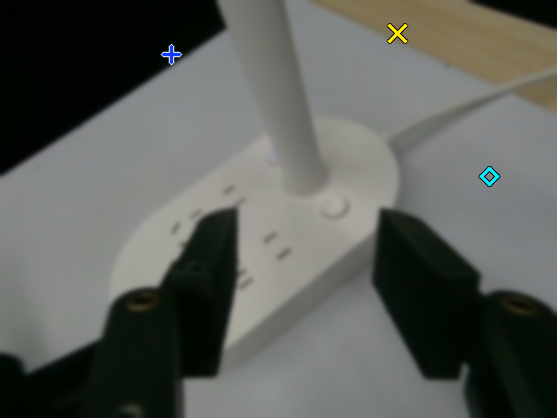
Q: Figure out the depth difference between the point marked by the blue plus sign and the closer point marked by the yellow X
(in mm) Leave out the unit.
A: 79
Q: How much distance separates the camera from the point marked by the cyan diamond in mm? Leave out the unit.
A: 224
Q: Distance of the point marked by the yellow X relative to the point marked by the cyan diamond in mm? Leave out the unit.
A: 189
